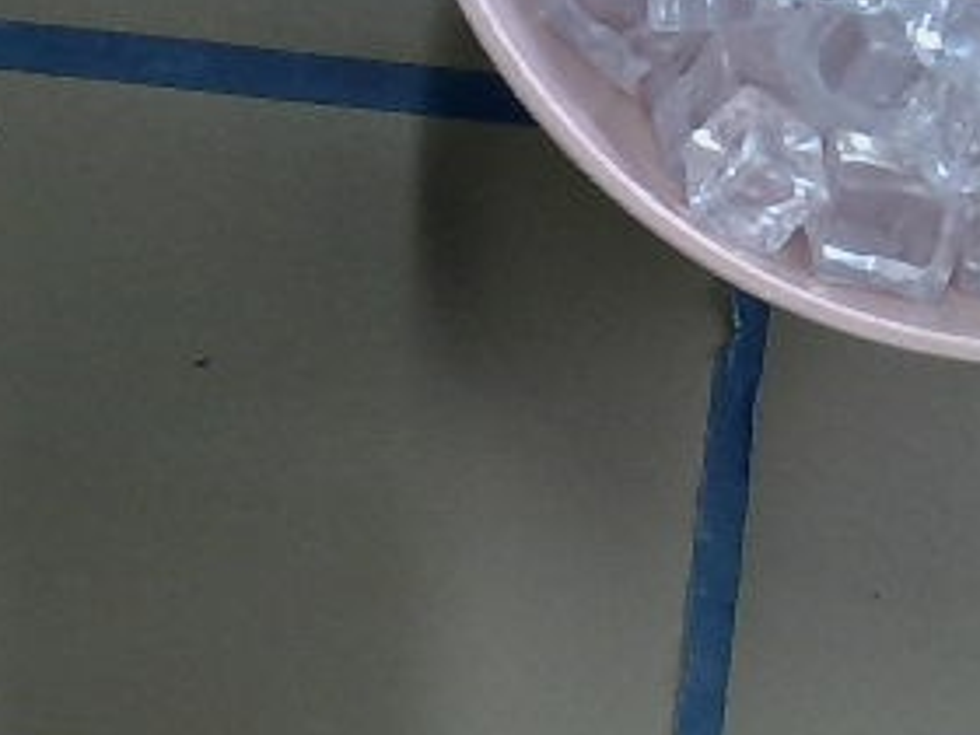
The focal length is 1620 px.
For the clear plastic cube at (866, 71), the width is 2.3cm.
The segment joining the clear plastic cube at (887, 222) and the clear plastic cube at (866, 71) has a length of 2.5cm.
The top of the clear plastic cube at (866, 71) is 6.2cm above the table.
